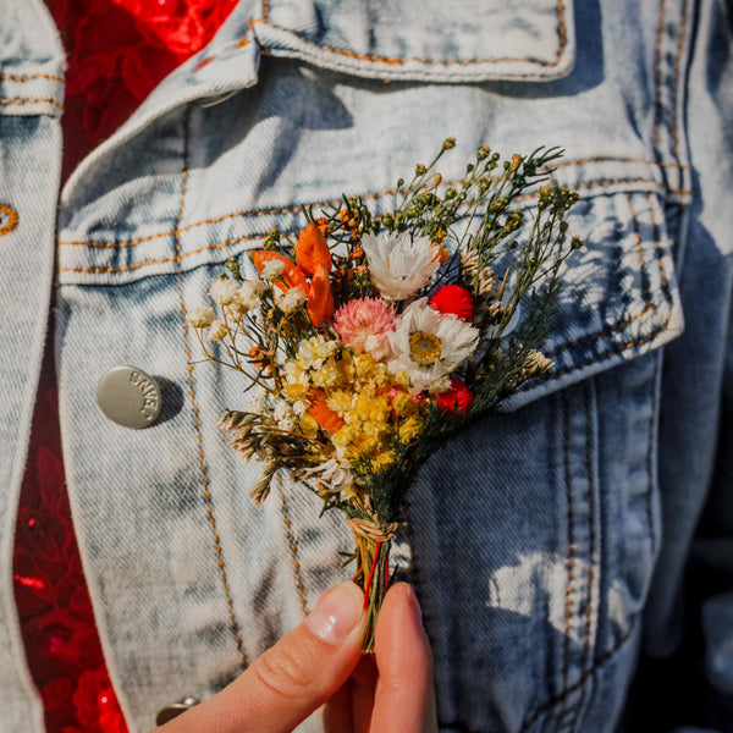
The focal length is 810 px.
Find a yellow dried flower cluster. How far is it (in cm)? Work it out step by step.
Position in the image: (353, 400)
Opposite edges: (297, 353), (409, 442)
Apparent size = √((409 - 297)² + (442 - 353)²) = 143 px
True size ≈ 3.7 cm
Depth = focal length · true size / apparent size = 810 · 3.7 / 143 = 21.0 cm
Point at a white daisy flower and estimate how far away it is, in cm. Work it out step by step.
Position in the image: (429, 345)
Opposite edges: (387, 368), (469, 324)
Apparent size = √((469 - 387)² + (368 - 324)²) = 93 px
True size ≈ 2.4 cm
Depth = focal length · true size / apparent size = 810 · 2.4 / 93 = 20.9 cm
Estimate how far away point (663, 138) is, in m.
0.291
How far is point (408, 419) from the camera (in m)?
0.209
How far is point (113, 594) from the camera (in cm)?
26.5
